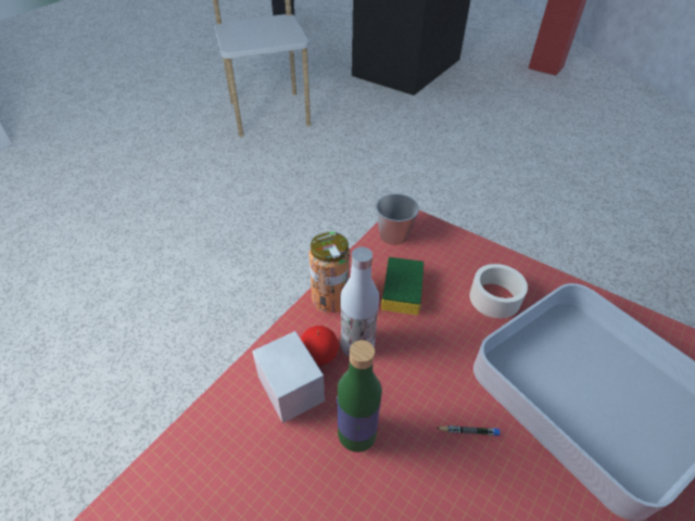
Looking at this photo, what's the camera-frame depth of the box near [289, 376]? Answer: about 71.4 cm
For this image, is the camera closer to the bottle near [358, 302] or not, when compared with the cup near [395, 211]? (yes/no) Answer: yes
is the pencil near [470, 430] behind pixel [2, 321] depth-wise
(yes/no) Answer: no
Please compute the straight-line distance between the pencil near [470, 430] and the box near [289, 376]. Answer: about 29.0 cm
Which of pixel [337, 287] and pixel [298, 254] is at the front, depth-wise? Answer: pixel [337, 287]
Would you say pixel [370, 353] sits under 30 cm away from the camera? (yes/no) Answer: no
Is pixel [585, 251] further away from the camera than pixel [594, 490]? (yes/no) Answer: yes
